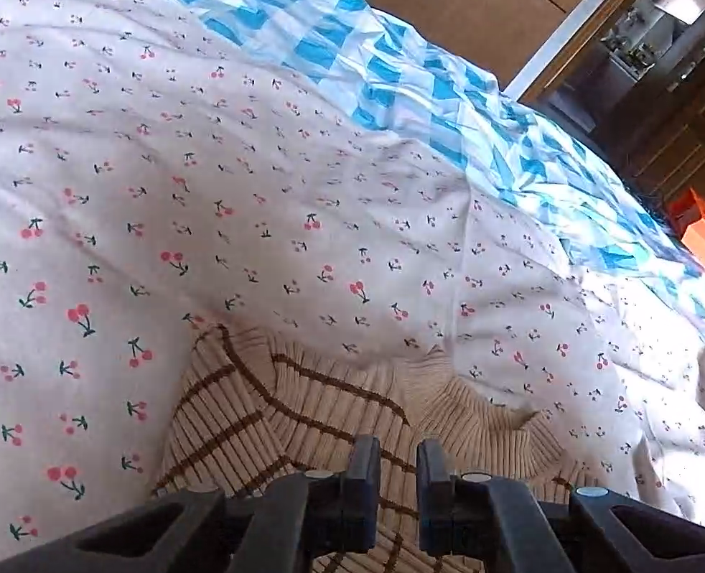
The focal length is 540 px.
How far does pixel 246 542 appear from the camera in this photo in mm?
73

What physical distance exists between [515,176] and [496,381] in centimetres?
45.8

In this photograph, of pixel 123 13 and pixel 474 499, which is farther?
pixel 123 13

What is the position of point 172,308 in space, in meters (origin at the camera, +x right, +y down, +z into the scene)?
(-0.102, 0.011, 0.292)

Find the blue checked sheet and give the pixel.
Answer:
[325,14]

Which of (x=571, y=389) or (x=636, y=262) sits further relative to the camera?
(x=636, y=262)

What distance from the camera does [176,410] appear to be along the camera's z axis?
246 mm

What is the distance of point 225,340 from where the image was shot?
284mm

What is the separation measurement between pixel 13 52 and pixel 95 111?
0.102 metres

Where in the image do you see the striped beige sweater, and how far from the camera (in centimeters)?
(283,422), 27.5 centimeters

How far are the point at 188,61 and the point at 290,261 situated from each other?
0.832 feet

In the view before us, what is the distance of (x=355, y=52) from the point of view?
0.748m

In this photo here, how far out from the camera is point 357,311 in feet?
1.278

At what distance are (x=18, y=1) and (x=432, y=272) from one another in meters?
0.474

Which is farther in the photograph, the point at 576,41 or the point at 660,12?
the point at 660,12

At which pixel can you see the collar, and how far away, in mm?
[469,393], 361 mm

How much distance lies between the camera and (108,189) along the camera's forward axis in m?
0.313

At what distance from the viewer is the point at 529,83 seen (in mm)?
2349

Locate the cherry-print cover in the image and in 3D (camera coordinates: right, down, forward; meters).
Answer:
(110, 200), at (-0.152, -0.055, 0.308)

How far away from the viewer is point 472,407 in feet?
1.159

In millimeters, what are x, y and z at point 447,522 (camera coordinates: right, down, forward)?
(18, 46, 97)
